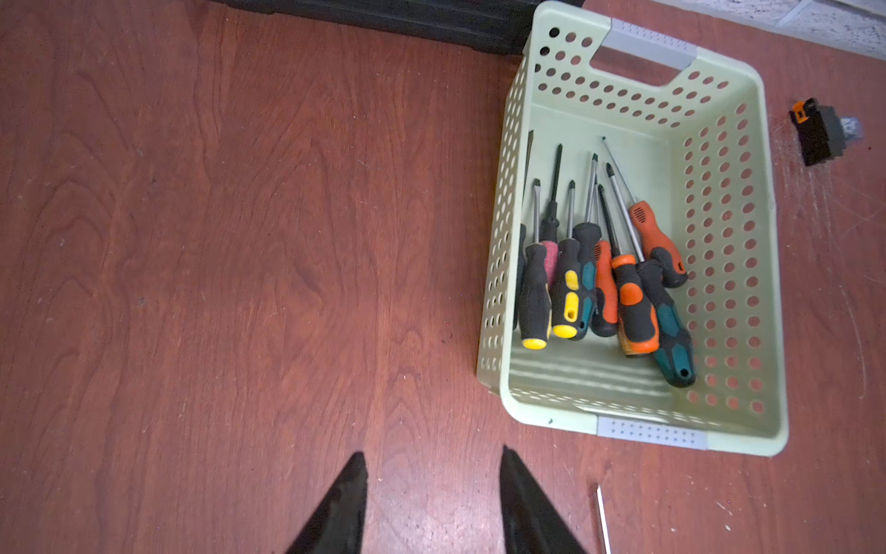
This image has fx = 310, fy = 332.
> With pixel columns counted from the left edge, is the pale green rectangular plastic bin at (684, 131)'s column minus the centre column negative or positive?
positive
> If the camera pans right, does the pale green rectangular plastic bin at (684, 131) leave the frame later or earlier than whatever is at the centre right now?
later
